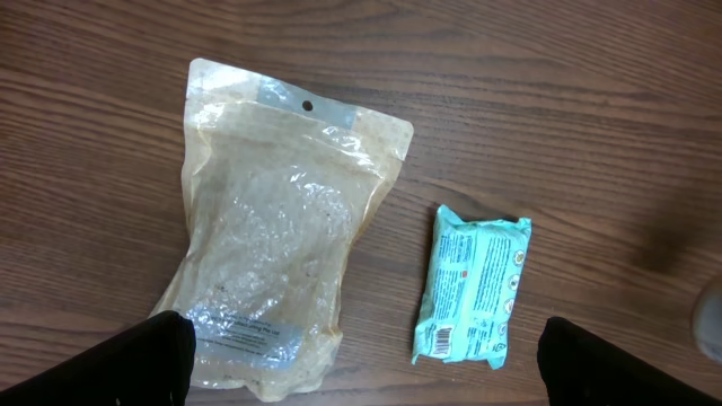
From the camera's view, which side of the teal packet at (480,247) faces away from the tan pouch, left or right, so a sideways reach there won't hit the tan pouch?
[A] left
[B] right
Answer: [B]
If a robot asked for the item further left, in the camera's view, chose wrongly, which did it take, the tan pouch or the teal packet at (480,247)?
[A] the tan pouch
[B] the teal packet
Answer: [B]
